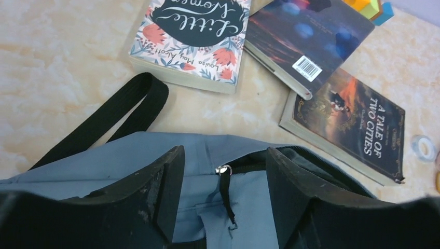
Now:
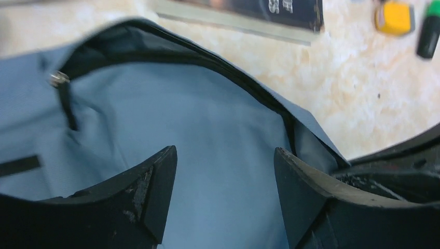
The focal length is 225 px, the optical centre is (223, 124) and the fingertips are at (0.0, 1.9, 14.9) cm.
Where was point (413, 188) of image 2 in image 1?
out of view
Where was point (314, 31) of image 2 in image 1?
[395, 181]
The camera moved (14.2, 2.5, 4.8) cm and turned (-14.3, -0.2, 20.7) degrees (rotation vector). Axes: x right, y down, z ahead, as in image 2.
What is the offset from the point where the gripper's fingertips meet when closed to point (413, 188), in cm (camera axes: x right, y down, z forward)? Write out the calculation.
In image 1: out of view, so can't triangulate
Depth ~ 16.2 cm
Right of the camera ~ 13.9 cm
Down from the camera ~ 4.6 cm
Offset = (right, down, depth) - fingertips = (13.9, 4.6, 16.2) - (0.0, 1.9, 14.9) = (13.9, 2.7, 1.3) cm
Would the fingertips close on that exact spot? no
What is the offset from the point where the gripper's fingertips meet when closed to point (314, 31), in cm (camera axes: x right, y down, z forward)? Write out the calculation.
In image 1: (395, 181)
Lens distortion: small
With the camera's turn undone = (395, 181) rotated by (14.3, 0.2, -20.7) degrees = (396, 61)
Disparity in x = 396 - 314 = 82 px
Pixels from centre = 396 - 223 = 173 px
Depth = (focal length * move right - pixels from centre * move ahead) / disparity = (225 * 14.2 - 173 * 4.8) / 82 = (3195 - 830.4) / 82 = 2364.6 / 82 = 28.8 cm
Right of the camera ~ 11.7 cm
Down from the camera ~ -12.1 cm
Offset = (right, down, depth) - fingertips = (11.7, -12.1, 28.8) - (0.0, 1.9, 14.9) = (11.7, -14.0, 13.9) cm
Would the fingertips close on that exact spot? no
